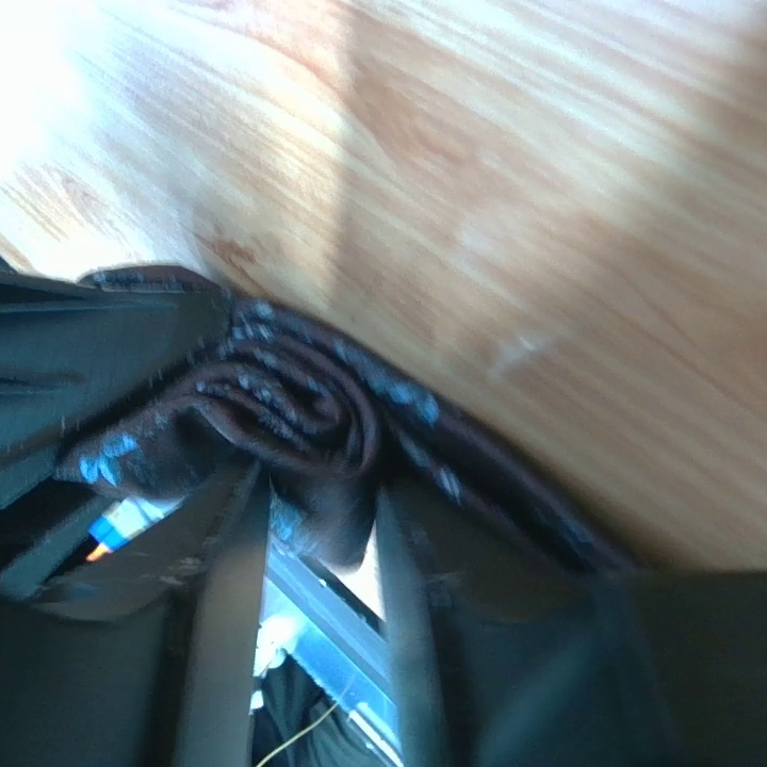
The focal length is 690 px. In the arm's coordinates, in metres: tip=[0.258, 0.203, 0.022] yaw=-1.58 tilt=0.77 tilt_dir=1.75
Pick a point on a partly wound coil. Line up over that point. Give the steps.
Partly wound coil: pixel (293, 400)
Spot straight below the gripper: (364, 421)
Offset right in the image: about -0.006 m
Offset up in the image: about 0.021 m
Image right, in the arm's axes = (cos(yaw), sin(yaw)) = (cos(-1.58), sin(-1.58)) = (-0.009, -1.000)
Image up, in the arm's axes = (-sin(yaw), cos(yaw)) = (1.000, -0.009)
Move = offset right * image right + offset up * image up = -0.006 * (-0.009, -1.000) + 0.021 * (1.000, -0.009) = (0.021, 0.006) m
Target = tip + move = (0.258, 0.203) + (0.021, 0.006) = (0.279, 0.209) m
Length of the move = sqrt(0.021^2 + 0.006^2) = 0.022 m
Lined up to begin with (within 0.02 m)? 0.022 >= 0.02, so no
